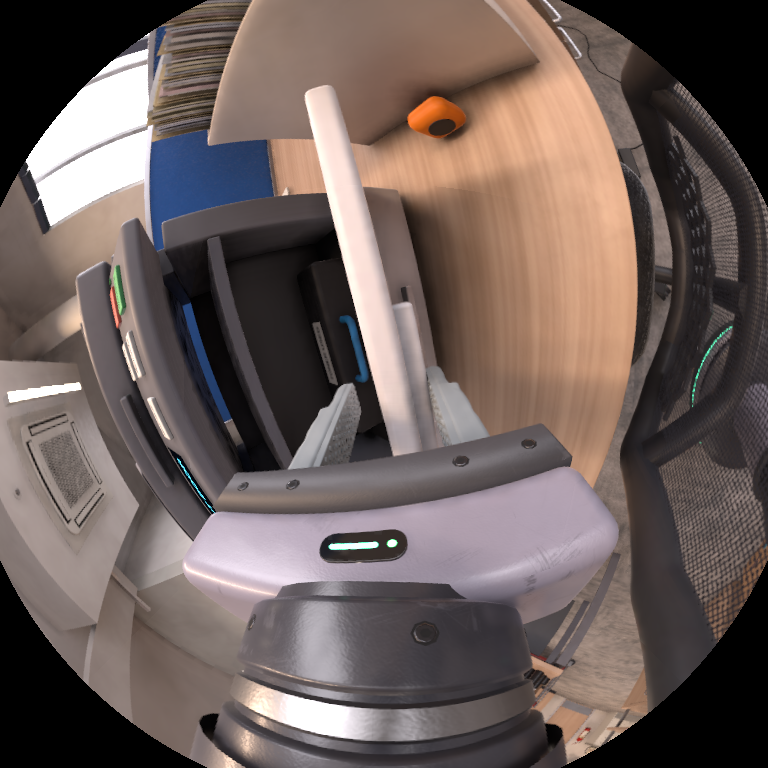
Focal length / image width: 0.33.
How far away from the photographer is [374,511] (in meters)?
0.056

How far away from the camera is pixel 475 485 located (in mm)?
56

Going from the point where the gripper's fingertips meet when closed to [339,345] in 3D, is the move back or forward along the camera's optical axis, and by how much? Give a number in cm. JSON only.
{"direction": "forward", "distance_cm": 16.7}

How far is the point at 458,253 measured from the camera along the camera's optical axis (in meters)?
0.302

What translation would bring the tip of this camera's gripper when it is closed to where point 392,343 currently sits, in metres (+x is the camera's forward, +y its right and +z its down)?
(-0.048, -0.001, -0.027)

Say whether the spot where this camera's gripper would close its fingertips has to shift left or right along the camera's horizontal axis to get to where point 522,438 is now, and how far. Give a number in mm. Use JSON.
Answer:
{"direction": "right", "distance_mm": 35}

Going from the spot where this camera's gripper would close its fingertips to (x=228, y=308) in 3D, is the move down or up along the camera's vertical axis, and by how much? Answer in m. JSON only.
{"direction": "up", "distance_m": 0.084}

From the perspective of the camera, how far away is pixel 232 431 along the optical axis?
4.086 metres

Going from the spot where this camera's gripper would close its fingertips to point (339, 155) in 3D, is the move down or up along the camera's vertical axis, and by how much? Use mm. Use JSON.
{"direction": "up", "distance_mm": 129}

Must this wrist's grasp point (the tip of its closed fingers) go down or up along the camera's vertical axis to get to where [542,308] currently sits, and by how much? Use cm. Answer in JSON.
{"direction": "up", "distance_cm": 9.2}

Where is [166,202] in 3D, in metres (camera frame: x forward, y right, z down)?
(0.421, -0.655, -0.546)

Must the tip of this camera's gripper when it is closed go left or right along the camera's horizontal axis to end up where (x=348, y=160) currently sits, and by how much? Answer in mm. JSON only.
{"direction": "left", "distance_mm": 25}

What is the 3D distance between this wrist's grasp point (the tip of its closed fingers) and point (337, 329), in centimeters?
19.3

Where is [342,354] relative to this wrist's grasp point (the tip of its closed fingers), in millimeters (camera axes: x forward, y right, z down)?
(172, -65, -47)

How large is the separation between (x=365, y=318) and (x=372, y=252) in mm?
36

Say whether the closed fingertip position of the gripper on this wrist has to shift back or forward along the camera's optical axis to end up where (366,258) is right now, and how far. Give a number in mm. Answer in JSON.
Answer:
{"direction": "back", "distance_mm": 65}

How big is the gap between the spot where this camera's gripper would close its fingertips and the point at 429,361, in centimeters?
21.4

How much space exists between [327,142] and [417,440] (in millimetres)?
191

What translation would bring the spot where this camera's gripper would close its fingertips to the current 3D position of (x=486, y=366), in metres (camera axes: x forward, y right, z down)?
(0.159, 0.141, -0.030)
